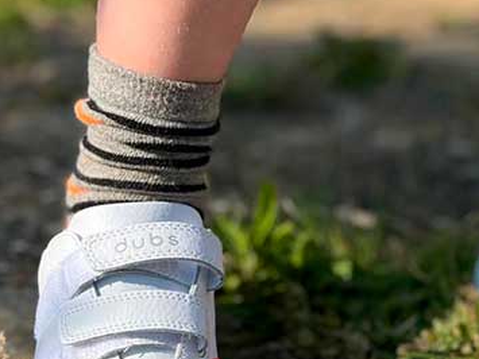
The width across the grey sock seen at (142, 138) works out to 7 cm.
